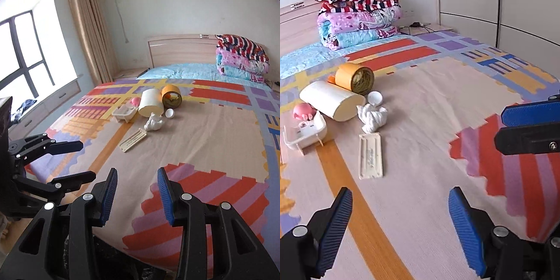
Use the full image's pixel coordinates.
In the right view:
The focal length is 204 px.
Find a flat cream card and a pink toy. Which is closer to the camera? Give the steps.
Flat cream card: pixel (371, 155), depth ≈ 21.7 cm
Pink toy: pixel (303, 112), depth ≈ 25.9 cm
Comparison: 21.7 < 25.9
Closer: flat cream card
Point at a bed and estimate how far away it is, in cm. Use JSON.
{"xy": [429, 127], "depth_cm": 24.5}
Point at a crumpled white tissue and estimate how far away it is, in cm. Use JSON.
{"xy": [372, 118], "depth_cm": 23.5}
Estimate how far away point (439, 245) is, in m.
0.14
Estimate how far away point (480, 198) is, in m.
0.17
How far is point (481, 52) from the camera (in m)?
0.42
